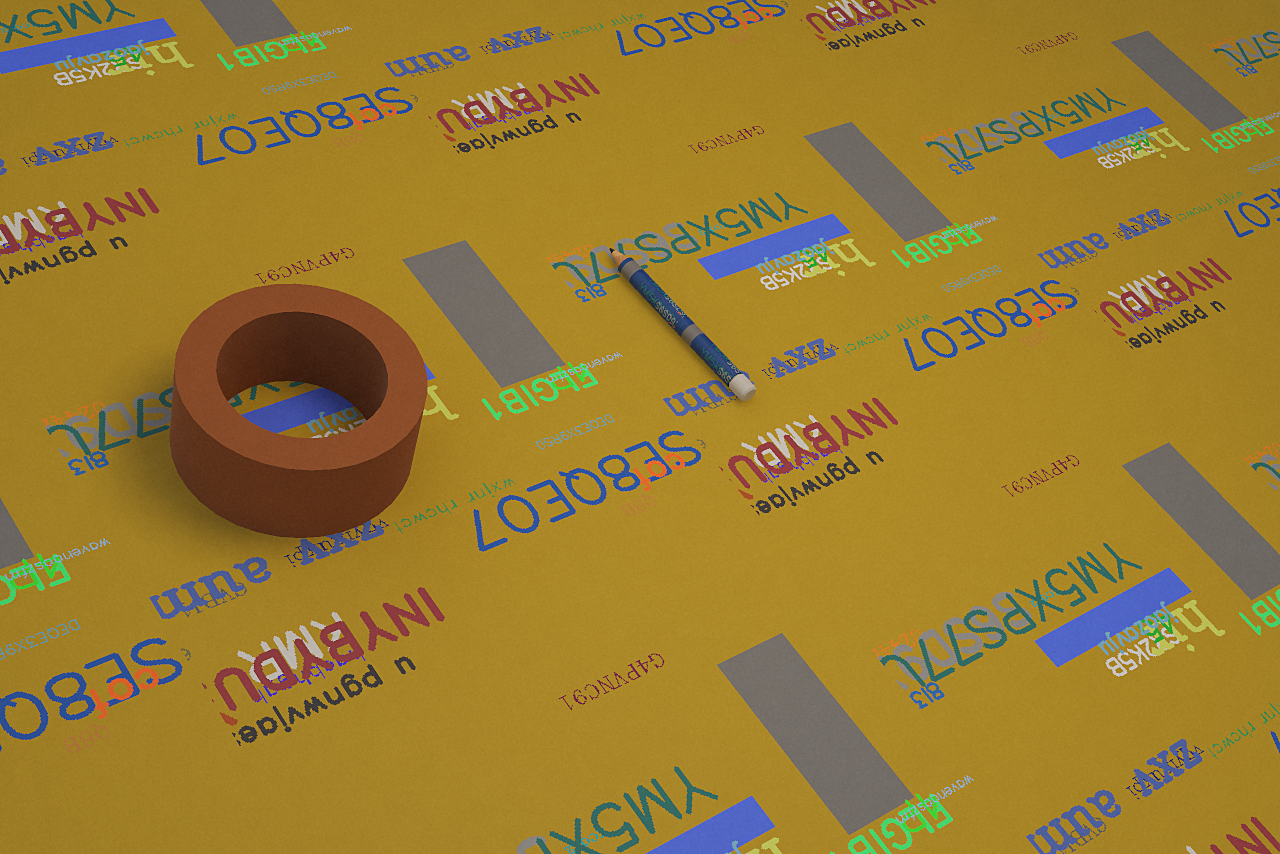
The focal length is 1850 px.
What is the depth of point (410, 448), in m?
0.83
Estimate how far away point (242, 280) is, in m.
0.92
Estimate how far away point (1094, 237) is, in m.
1.10
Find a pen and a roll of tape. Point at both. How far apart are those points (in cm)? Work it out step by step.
Pen: at (684, 327), depth ~ 95.9 cm
Roll of tape: at (283, 467), depth ~ 78.9 cm
Difference in the image plane ~ 18.8 cm
Depth difference = 95.9 - 78.9 = 17.0 cm
Straight-line distance = sqrt(difference in the image plane**2 + depth difference**2) = sqrt(18.8**2 + 17.0**2) = 25.3 cm
